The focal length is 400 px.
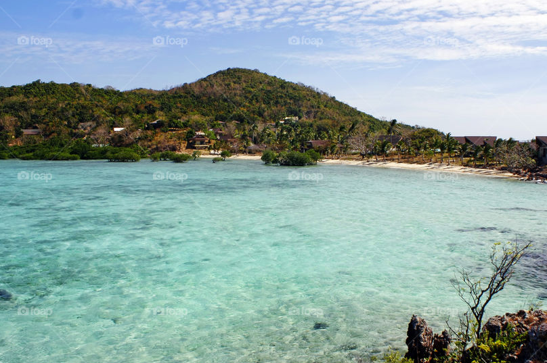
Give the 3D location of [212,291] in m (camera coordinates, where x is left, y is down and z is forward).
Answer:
(1.76, 3.17, 11.45)

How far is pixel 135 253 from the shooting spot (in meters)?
15.4

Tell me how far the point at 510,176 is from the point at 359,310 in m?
46.9

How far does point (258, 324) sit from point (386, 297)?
147 inches

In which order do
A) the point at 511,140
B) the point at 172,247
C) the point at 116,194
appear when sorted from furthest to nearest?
the point at 511,140
the point at 116,194
the point at 172,247

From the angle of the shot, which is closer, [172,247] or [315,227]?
[172,247]

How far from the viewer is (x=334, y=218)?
22.5 metres

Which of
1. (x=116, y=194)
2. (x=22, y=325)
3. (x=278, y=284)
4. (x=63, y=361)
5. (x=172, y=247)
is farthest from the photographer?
(x=116, y=194)

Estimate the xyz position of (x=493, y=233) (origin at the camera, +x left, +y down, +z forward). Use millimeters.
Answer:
(-10228, 2423, 17849)

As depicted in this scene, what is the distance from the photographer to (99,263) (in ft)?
46.4

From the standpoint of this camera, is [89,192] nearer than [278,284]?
No

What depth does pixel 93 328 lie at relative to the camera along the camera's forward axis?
29.6ft

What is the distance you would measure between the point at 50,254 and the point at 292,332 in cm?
1092

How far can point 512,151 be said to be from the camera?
51.8 meters

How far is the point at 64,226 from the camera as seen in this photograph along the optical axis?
20.3 m

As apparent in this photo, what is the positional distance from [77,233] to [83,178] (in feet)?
99.6

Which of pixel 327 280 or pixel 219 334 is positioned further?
pixel 327 280

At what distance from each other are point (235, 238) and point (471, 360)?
13.0m

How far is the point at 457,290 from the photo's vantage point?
1087 cm

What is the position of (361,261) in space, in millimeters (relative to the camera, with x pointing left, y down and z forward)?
(-3196, 2913, 14090)

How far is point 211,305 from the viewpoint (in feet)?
34.1

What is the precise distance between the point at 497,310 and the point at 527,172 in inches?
1845

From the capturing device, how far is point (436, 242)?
54.6 feet
